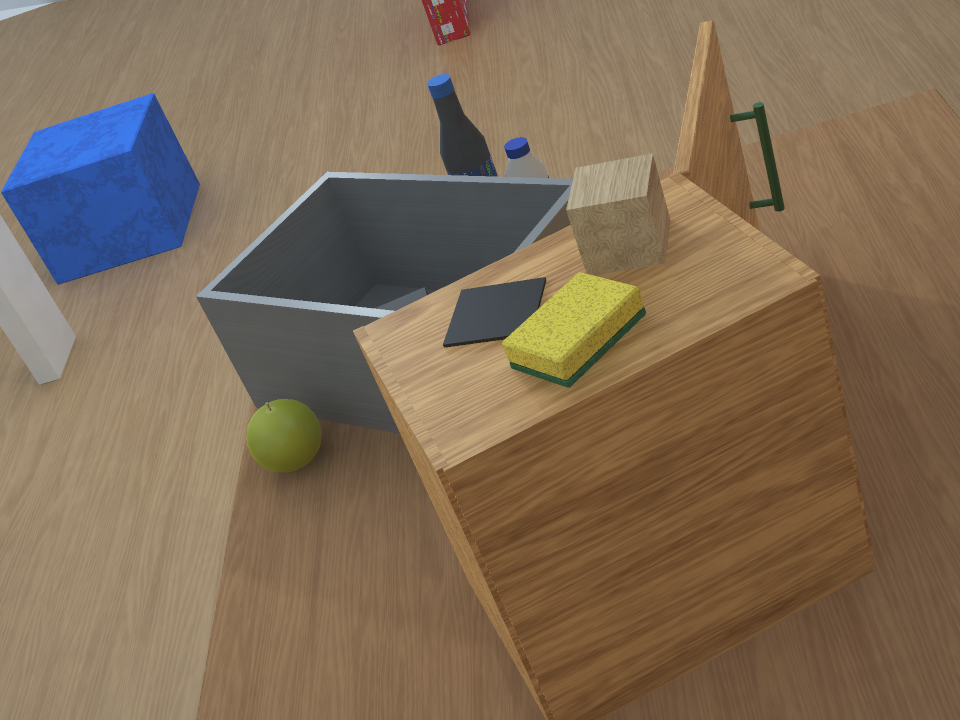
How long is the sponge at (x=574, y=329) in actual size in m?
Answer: 0.096 m
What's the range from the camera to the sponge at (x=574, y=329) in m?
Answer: 0.896 m
